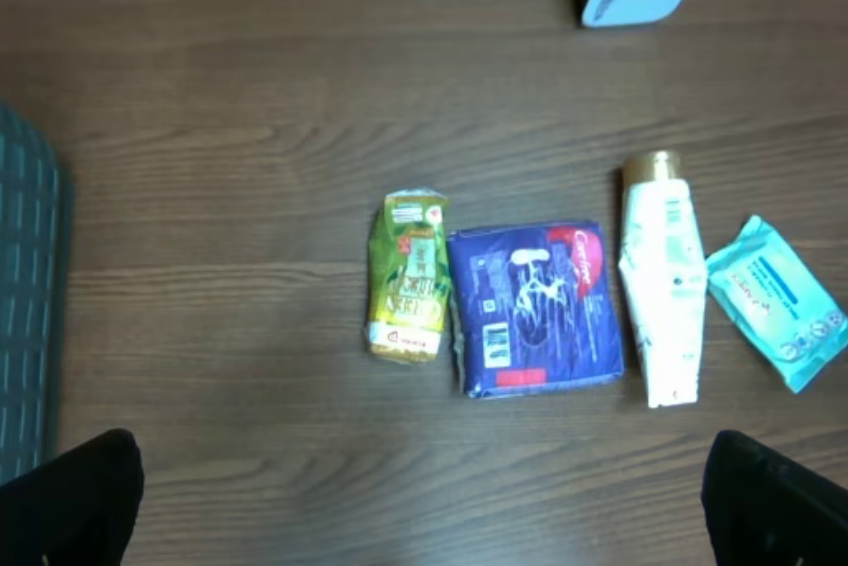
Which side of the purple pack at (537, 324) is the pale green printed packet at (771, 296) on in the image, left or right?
Right.
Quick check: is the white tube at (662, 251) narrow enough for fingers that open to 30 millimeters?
No.
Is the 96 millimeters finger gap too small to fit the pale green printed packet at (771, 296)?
No.
